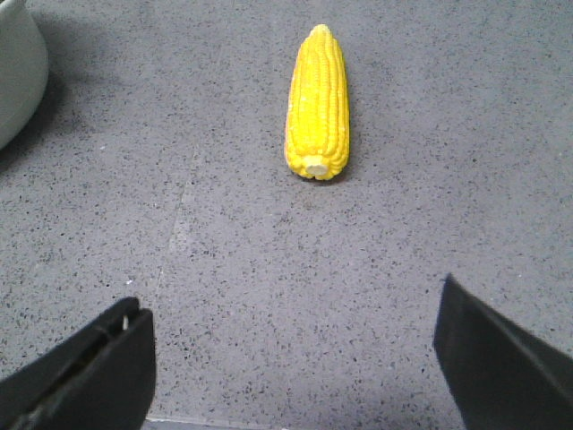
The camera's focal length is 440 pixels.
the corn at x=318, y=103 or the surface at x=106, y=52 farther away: The surface at x=106, y=52.
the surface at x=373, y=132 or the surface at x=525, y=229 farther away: The surface at x=373, y=132.
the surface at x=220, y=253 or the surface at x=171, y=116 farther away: The surface at x=171, y=116.
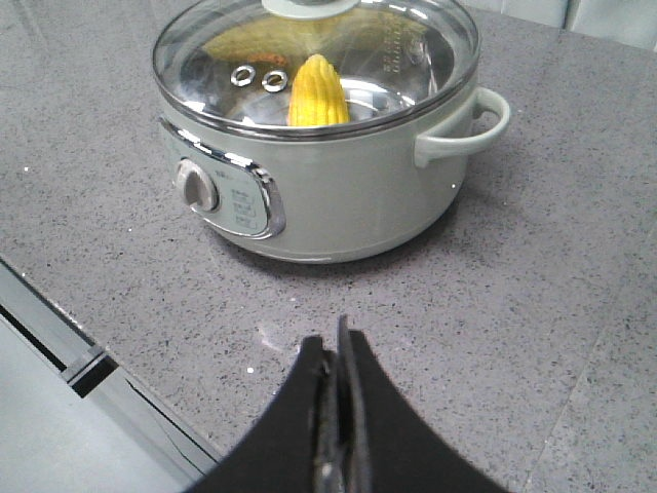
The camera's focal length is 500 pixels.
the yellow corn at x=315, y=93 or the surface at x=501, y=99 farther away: The yellow corn at x=315, y=93.
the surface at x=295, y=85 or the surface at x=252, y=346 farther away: The surface at x=295, y=85.
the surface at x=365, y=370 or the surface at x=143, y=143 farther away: The surface at x=143, y=143.
